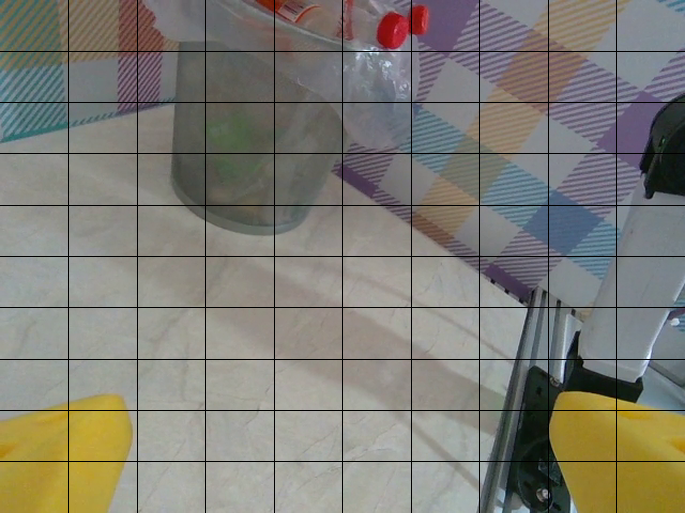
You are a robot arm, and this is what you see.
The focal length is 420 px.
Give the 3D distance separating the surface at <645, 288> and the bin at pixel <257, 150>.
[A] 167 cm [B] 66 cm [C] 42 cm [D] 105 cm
C
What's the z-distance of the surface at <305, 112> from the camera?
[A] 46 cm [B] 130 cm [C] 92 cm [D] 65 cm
A
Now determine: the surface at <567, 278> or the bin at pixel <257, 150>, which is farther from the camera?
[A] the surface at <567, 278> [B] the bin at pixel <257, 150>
A
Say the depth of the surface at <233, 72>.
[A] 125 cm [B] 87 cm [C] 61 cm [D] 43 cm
D
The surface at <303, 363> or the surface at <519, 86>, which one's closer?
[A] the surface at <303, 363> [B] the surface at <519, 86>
A
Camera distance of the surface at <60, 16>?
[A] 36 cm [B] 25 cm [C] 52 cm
C
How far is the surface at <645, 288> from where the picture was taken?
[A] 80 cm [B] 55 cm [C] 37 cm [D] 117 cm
C
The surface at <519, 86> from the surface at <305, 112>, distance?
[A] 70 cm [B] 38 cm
B
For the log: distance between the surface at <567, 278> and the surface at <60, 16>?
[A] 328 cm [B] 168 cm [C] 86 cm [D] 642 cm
C
